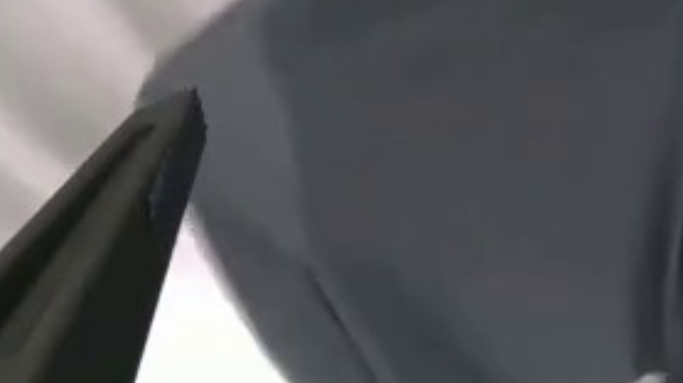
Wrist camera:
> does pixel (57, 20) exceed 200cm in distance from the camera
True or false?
False.
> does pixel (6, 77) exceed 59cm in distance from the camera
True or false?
True.
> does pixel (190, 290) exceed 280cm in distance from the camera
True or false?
False.
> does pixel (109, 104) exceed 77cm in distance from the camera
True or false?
True.
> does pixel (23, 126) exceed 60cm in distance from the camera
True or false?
True.
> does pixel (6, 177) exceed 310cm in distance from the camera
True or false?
False.
